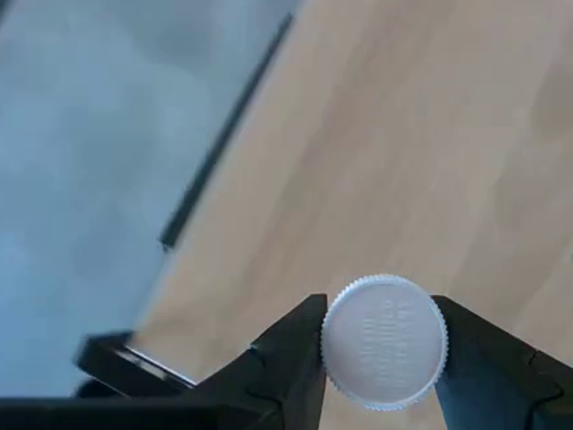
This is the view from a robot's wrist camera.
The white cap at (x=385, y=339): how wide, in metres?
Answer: ~0.023 metres
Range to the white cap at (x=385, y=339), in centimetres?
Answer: ~8.0 centimetres
